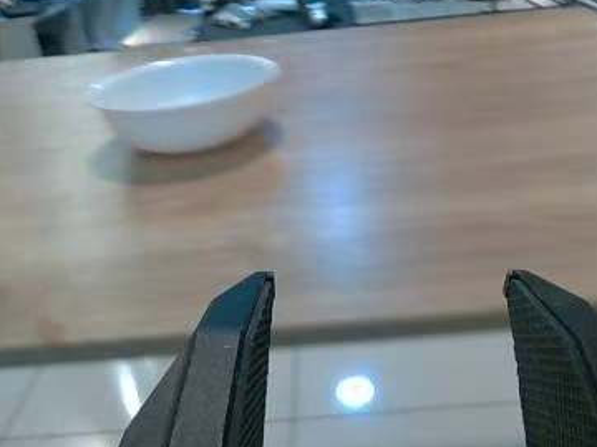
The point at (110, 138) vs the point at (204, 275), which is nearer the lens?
That's the point at (204, 275).
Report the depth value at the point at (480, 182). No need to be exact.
The camera is 42 centimeters from the point at (480, 182).
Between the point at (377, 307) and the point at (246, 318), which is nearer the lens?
Pretty sure it's the point at (246, 318).
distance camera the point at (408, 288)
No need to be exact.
The camera is 33 centimeters from the point at (408, 288).
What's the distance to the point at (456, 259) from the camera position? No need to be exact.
35 centimeters or so.
